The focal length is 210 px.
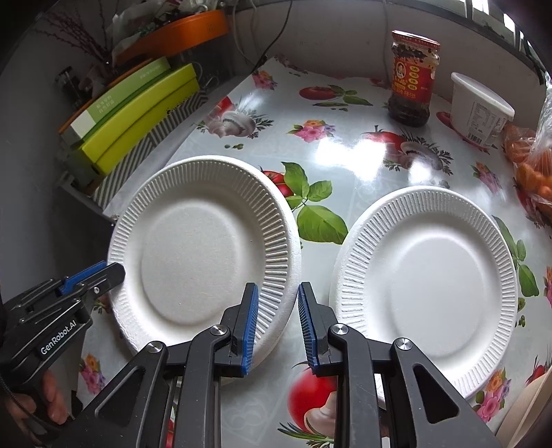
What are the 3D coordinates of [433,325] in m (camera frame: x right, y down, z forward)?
(0.115, 0.066, 0.112)

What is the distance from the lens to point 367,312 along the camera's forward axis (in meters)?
0.123

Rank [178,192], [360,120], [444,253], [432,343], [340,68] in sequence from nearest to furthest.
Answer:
[432,343]
[444,253]
[178,192]
[360,120]
[340,68]

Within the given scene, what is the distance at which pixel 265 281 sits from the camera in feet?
0.440

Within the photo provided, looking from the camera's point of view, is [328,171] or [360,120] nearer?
[328,171]

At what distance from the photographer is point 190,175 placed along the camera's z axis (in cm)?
16.3

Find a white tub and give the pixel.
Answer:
(479, 110)

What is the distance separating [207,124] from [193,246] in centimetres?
18.3

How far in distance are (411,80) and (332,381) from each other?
12.65 inches

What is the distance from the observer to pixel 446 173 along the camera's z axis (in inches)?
6.85

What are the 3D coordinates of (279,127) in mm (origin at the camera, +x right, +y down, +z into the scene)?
(5, -143, 259)

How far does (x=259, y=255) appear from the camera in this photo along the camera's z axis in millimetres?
142

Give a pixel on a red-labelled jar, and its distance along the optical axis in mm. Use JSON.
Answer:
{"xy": [412, 79], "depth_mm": 167}

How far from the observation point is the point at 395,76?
0.187 metres

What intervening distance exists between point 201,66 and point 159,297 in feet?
1.635

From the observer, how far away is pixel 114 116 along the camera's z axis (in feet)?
0.742

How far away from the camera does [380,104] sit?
0.863 feet

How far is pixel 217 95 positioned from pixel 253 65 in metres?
0.148

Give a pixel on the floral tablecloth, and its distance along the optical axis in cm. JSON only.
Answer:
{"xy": [345, 145], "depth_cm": 21.8}
